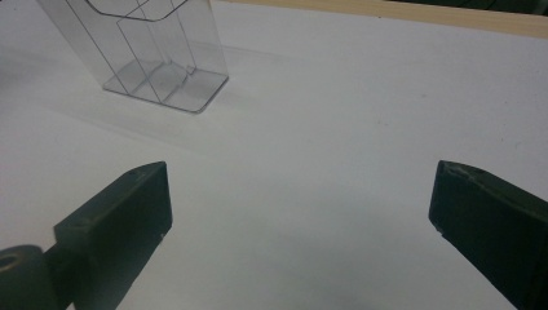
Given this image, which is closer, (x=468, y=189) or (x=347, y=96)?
(x=468, y=189)

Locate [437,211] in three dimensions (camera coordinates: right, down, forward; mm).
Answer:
(52, 18, 88)

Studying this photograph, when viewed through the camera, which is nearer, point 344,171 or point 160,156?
point 344,171

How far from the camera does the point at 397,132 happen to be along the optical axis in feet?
0.713

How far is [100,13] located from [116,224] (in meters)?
0.194

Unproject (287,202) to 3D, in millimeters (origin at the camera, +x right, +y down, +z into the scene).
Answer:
(10, 32, 190)

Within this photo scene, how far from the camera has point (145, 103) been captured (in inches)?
10.66

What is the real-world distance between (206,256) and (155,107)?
0.517 feet

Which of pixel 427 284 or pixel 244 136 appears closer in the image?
pixel 427 284

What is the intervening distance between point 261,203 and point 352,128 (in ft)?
0.312

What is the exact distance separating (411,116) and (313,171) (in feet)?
0.312

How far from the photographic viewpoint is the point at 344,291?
0.503ft

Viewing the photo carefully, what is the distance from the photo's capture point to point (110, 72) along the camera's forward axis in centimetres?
25.3

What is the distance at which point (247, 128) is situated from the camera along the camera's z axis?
23.7cm

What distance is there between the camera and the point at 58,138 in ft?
0.831

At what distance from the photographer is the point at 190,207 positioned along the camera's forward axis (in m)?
0.196

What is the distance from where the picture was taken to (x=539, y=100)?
222 millimetres
